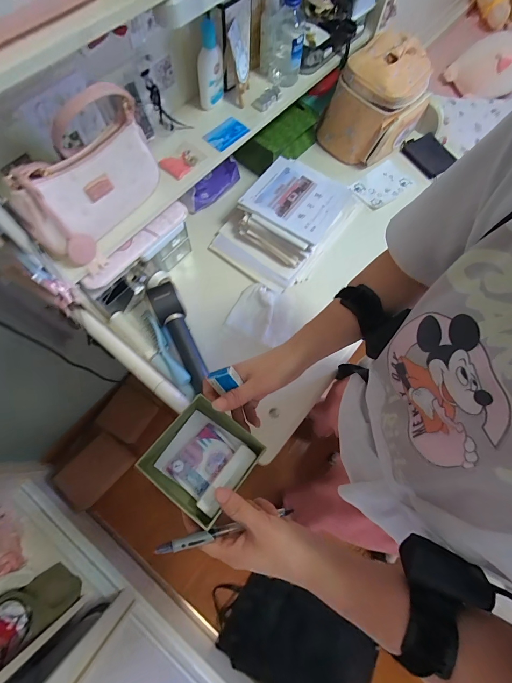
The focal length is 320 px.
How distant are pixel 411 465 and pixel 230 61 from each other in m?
0.746

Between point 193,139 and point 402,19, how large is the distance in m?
0.916

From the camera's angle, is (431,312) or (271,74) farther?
(271,74)

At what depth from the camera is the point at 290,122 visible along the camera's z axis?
739 mm

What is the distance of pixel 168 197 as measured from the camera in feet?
1.864

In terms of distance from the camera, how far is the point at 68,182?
445 mm

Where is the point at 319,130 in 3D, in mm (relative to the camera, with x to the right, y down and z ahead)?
(161, -539, 810)

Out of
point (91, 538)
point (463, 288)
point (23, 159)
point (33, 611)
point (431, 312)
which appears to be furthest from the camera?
point (91, 538)

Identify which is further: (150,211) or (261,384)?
(150,211)

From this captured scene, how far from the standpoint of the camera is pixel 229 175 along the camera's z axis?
73.2 centimetres

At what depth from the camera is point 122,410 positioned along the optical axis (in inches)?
45.89

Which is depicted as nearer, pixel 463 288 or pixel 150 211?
pixel 463 288

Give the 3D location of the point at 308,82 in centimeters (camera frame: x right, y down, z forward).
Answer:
(11.4, -55.7, 68.3)

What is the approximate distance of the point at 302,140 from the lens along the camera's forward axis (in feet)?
2.584

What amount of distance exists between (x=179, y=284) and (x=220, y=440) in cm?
42.4

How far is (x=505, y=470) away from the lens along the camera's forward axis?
20.1 centimetres

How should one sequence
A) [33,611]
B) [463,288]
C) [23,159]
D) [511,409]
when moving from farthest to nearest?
1. [33,611]
2. [23,159]
3. [463,288]
4. [511,409]

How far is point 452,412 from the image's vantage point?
248 mm

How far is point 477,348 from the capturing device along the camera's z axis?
0.227m

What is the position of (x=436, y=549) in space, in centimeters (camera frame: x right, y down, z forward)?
(16.3, 18.8, 28.6)

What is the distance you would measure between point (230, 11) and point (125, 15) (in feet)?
0.998

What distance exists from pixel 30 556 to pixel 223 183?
3.896 ft

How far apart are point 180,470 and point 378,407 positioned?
0.237 metres
